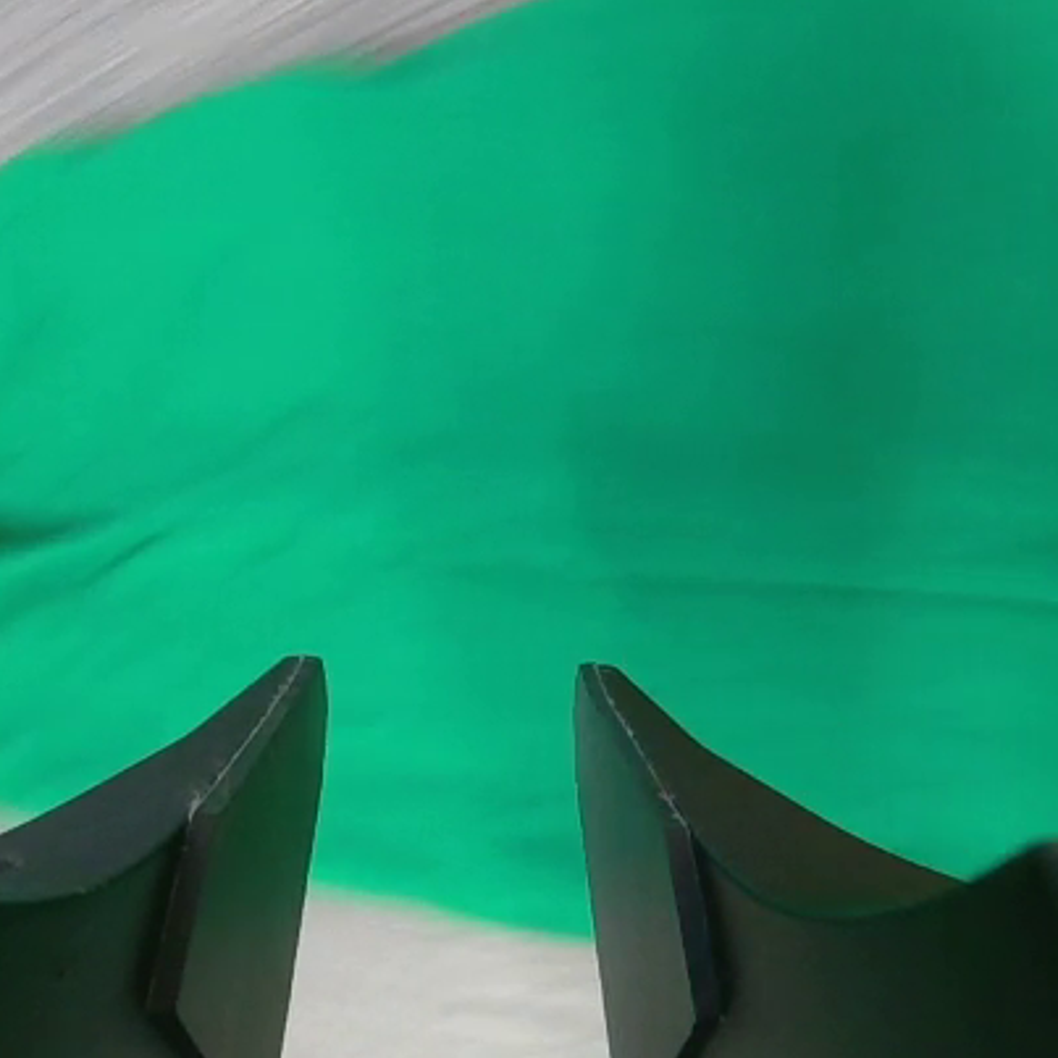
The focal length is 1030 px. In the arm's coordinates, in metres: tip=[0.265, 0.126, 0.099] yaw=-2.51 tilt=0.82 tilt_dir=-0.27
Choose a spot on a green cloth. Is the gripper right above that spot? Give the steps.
Green cloth: pixel (783, 324)
Where the gripper would land: (664, 560)
Offset right in the image ≈ 0.021 m
Offset up in the image ≈ 0.049 m
Image right, in the arm's axes = (cos(yaw), sin(yaw)) = (cos(-2.51), sin(-2.51)) = (-0.807, -0.590)
Image up, in the arm's axes = (-sin(yaw), cos(yaw)) = (0.590, -0.807)
Move = offset right · image right + offset up · image up = 0.021 · (-0.807, -0.590) + 0.049 · (0.590, -0.807) = (0.012, -0.052) m
Target = tip + move = (0.265, 0.126) + (0.012, -0.052) = (0.277, 0.074) m
Length of the move = √(0.012² + (-0.052)²) = 0.053 m
Lined up (within 0.02 m)? 0.053 ≥ 0.02, so no
